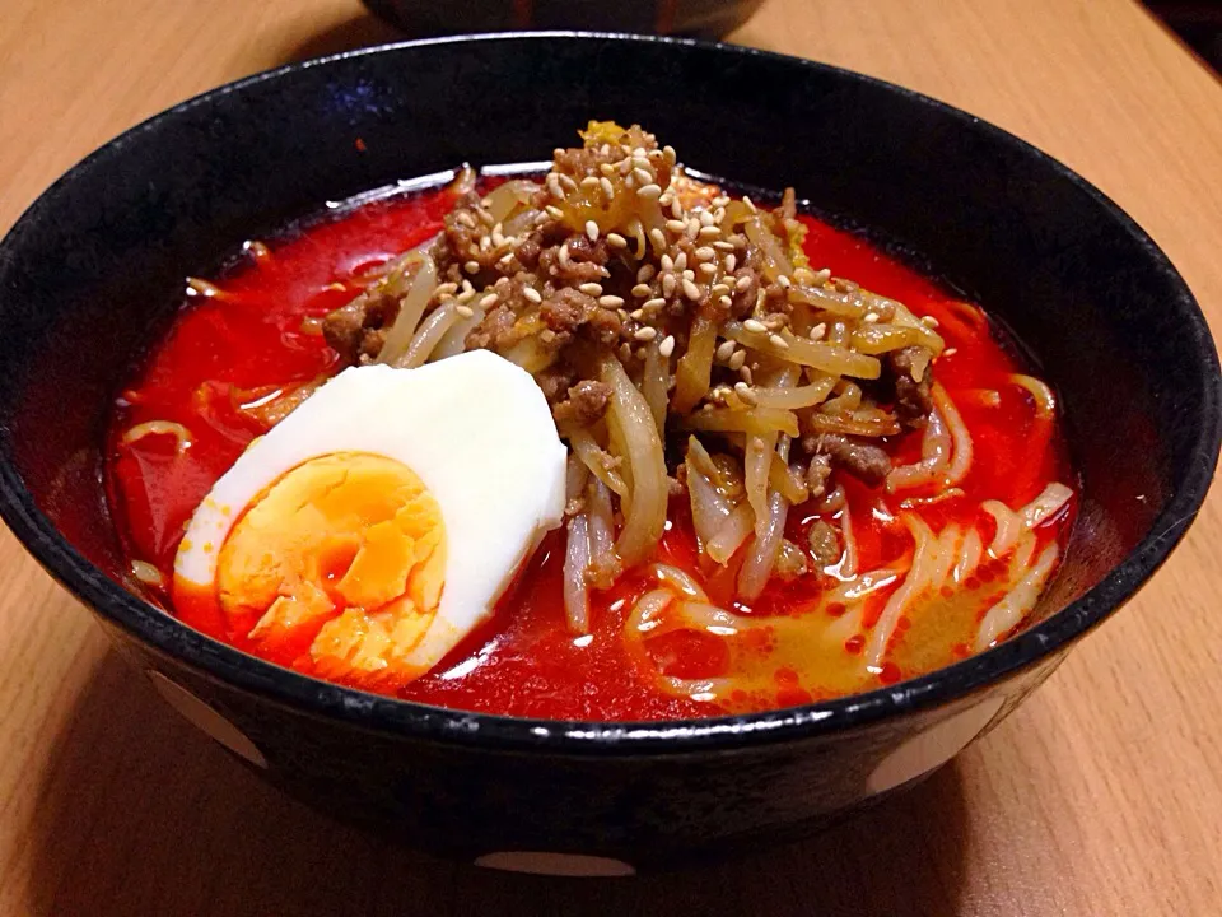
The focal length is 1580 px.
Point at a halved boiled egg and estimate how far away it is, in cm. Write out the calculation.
Position in the image: (379, 515)
Edge pixels: (177, 603), (551, 419)
Size in the image = √((551 - 177)² + (603 - 419)²) = 417 px
True size ≈ 5.2 cm
Depth = focal length · true size / size in the image = 1580 · 5.2 / 417 = 19.7 cm
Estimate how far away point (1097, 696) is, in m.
0.21
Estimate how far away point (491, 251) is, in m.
0.23
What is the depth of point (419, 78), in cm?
25.9
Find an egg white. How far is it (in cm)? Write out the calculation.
Position in the image: (446, 450)
Edge pixels: (213, 488), (564, 465)
Size in the image = √((564 - 213)² + (488 - 465)²) = 352 px
True size ≈ 4.5 cm
Depth = focal length · true size / size in the image = 1580 · 4.5 / 352 = 20.2 cm
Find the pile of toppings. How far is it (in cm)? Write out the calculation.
Position in the image: (665, 357)
Edge pixels: (430, 240), (945, 479)
Size in the image = √((945 - 430)² + (479 - 240)²) = 568 px
True size ≈ 7.7 cm
Depth = focal length · true size / size in the image = 1580 · 7.7 / 568 = 21.4 cm
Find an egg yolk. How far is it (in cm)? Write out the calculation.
Position in the image: (339, 564)
Edge pixels: (219, 554), (443, 577)
Size in the image = √((443 - 219)² + (577 - 554)²) = 225 px
True size ≈ 2.8 cm
Depth = focal length · true size / size in the image = 1580 · 2.8 / 225 = 19.7 cm
